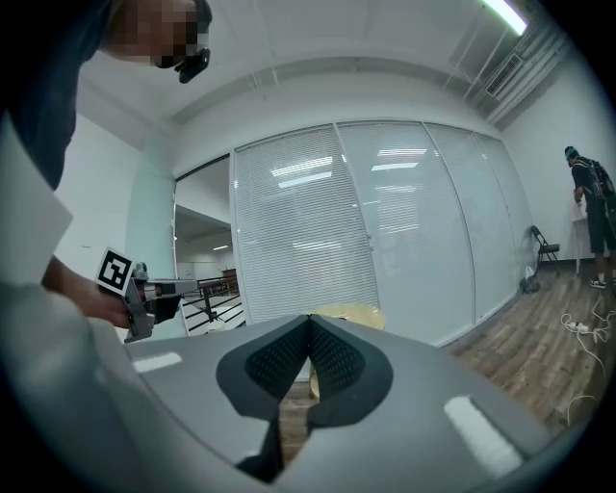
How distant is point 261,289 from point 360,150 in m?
1.674

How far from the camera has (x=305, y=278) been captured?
1.253 metres

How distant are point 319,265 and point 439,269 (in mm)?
1174

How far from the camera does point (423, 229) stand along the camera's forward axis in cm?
115.7

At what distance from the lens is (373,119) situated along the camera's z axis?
4.080 ft

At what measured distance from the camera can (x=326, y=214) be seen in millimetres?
1270

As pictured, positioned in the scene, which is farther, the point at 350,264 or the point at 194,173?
the point at 194,173

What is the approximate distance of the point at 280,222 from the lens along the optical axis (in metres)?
1.309

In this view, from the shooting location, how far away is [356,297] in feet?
3.920

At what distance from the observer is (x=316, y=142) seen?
4.368 feet

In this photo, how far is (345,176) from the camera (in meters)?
1.276

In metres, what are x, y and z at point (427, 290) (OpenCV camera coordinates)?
(1.118, 0.426, 1.113)

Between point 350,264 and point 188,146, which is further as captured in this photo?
point 188,146

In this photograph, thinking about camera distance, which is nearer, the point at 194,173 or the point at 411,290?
the point at 411,290

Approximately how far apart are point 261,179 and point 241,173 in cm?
27.2

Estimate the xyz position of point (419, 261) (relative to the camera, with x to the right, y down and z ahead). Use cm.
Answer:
(100.9, 15.0, 114.4)

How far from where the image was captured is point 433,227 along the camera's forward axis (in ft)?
3.759

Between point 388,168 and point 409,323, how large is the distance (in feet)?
4.953

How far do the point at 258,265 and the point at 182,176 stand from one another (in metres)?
1.693

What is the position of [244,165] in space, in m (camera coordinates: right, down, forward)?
(-0.700, -0.875, 1.398)

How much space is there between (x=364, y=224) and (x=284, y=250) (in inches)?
29.36
